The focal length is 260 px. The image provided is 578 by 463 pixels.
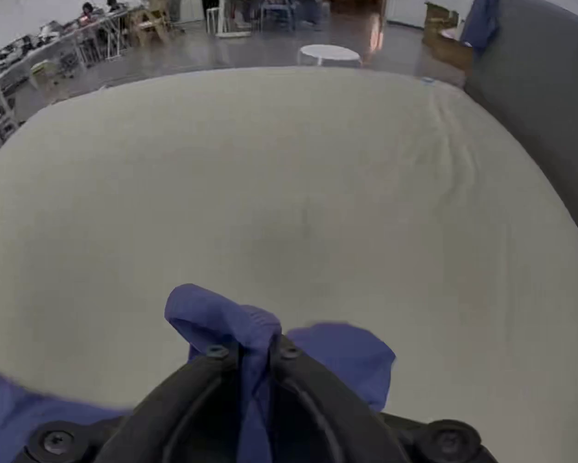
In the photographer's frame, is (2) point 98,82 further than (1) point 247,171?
Yes

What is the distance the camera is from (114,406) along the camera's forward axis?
0.219m

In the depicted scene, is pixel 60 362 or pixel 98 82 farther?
pixel 98 82

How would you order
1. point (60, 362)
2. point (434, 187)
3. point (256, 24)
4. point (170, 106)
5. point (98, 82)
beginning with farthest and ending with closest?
point (256, 24), point (98, 82), point (170, 106), point (434, 187), point (60, 362)

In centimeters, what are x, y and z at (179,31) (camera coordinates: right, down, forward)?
(-196.9, -388.4, 376.9)

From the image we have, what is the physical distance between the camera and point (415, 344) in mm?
291

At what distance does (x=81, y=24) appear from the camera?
256.8 centimetres

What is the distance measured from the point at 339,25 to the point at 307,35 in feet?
5.281

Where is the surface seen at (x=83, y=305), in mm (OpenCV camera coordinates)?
(-293, 112, 290)

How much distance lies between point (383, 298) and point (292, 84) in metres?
0.685

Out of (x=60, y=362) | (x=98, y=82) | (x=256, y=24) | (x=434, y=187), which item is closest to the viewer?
(x=60, y=362)

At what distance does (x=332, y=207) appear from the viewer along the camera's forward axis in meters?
0.420

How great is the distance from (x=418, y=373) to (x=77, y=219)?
1.980 ft

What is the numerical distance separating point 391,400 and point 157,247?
0.378 m

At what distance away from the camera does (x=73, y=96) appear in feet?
6.907

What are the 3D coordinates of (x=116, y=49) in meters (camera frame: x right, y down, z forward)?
(-2.970, -3.310, 3.216)

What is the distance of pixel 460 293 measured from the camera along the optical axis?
333 mm

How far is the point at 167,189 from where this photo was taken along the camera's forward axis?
436mm

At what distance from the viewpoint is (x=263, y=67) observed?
32.77 inches

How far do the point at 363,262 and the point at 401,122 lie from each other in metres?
0.454

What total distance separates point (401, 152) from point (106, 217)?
608 mm

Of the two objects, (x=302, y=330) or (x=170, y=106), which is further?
(x=170, y=106)

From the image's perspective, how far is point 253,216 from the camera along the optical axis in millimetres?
405
